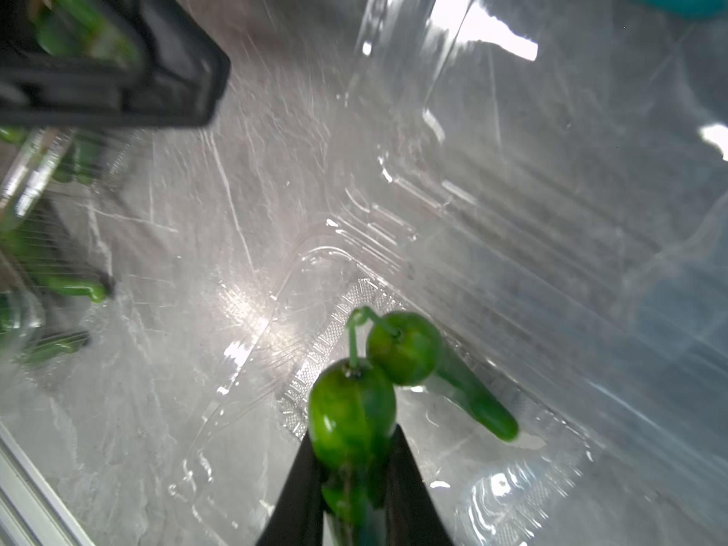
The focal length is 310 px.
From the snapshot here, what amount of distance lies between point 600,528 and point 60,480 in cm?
33.7

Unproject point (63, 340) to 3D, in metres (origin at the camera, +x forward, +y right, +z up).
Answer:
(0.197, -0.200, -0.042)

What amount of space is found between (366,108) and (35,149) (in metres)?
0.164

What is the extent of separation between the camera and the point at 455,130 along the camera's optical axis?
0.516 feet

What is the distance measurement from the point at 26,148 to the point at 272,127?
0.117 m

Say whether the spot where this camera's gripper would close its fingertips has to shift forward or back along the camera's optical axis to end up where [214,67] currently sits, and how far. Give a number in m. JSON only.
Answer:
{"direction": "back", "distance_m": 0.032}

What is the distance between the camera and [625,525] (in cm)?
14.9

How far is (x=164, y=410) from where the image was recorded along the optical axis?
19.7 centimetres

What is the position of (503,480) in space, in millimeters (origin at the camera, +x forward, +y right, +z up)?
(158, 70, -97)

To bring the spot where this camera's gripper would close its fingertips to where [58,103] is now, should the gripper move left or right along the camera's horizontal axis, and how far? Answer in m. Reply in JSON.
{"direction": "left", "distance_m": 0.057}

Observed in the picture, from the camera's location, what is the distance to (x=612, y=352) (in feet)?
0.483

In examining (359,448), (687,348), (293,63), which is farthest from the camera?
(293,63)

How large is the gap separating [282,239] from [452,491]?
0.157 meters

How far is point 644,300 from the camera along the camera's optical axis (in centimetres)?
14.4

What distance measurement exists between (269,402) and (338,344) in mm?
55

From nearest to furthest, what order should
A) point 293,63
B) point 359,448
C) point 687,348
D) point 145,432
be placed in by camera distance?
point 359,448, point 687,348, point 293,63, point 145,432

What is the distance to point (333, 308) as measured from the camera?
0.173 metres

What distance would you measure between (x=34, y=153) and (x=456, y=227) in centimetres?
20.9

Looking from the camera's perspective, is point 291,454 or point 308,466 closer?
point 308,466

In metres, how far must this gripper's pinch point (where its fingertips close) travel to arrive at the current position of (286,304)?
0.098

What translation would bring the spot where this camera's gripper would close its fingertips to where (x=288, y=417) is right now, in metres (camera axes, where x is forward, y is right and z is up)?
(0.084, -0.042, -0.030)

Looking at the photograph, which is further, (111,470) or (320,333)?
(111,470)

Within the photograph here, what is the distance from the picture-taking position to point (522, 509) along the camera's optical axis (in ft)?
0.516

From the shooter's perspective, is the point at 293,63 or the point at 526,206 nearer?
the point at 526,206

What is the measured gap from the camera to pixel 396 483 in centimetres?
7.1

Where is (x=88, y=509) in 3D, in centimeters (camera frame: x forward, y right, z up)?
(21.1, -19.3, -15.5)

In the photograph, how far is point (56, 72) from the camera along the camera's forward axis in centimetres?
5.3
